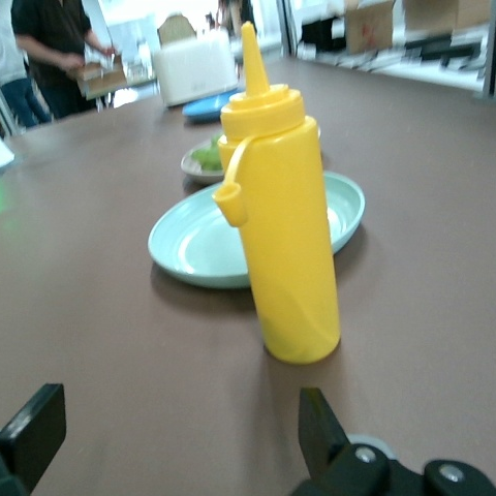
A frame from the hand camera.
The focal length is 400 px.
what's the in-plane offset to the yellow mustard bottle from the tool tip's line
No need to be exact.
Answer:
4cm right / 8cm up
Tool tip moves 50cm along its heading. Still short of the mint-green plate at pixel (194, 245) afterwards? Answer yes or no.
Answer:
no
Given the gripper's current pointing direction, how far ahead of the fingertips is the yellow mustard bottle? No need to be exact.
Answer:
2cm
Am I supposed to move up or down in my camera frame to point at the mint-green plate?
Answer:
up
